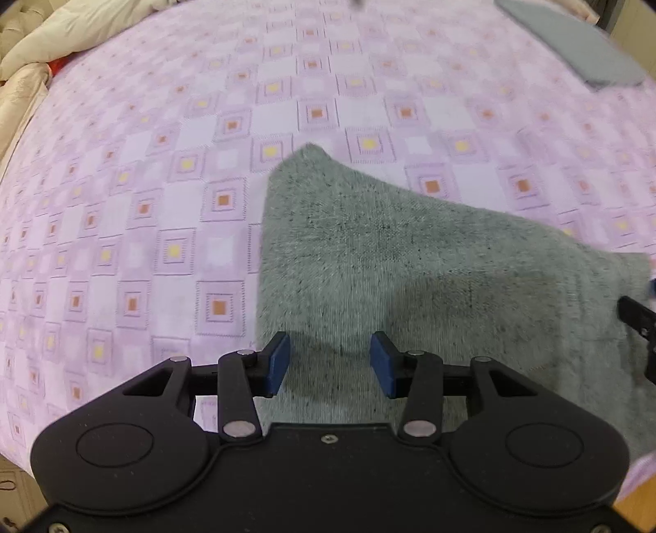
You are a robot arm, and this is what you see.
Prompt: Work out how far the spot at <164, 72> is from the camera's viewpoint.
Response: 29.9 centimetres from the camera.

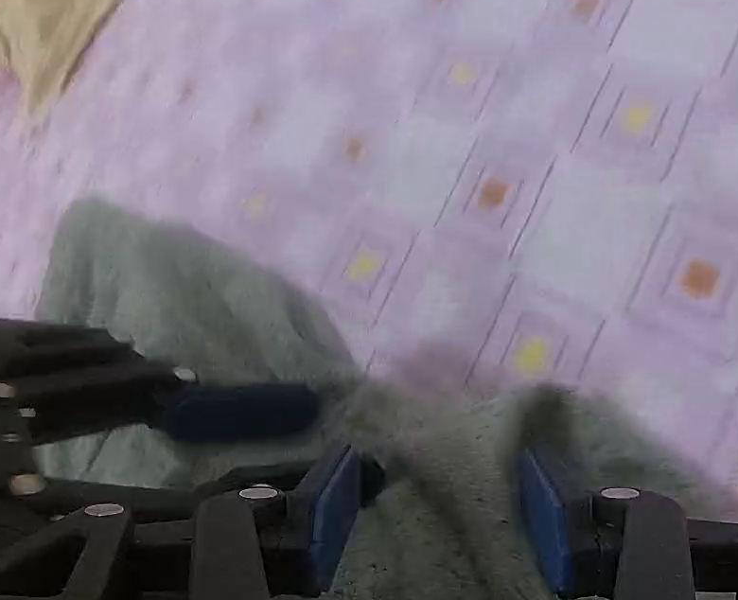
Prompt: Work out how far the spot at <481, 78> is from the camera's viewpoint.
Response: 28.6 centimetres from the camera.

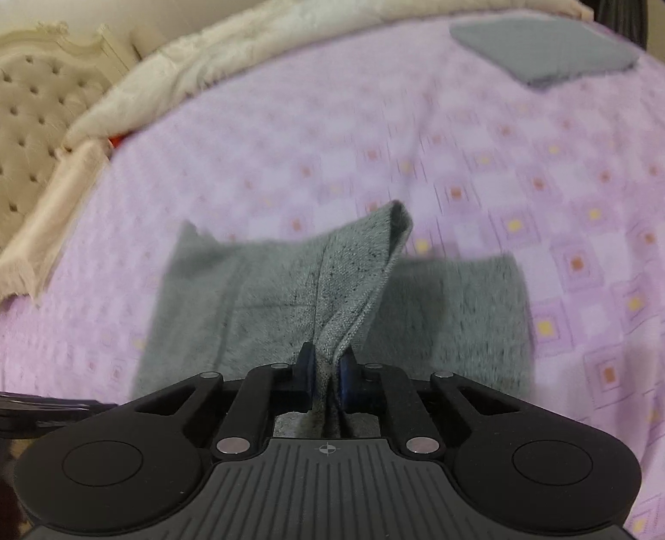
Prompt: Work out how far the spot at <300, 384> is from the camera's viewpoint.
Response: 9.4 centimetres from the camera.

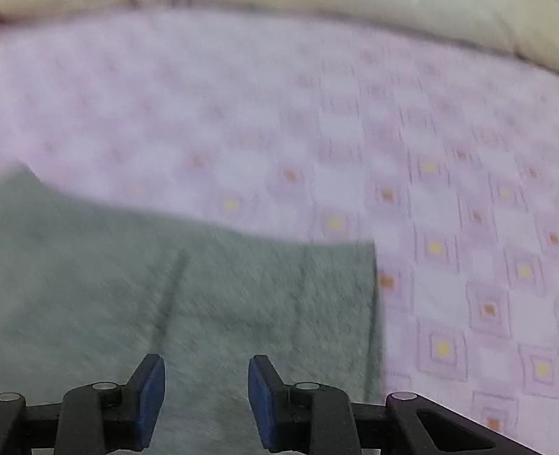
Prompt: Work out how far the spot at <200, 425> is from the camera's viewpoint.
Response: 18.4 centimetres from the camera.

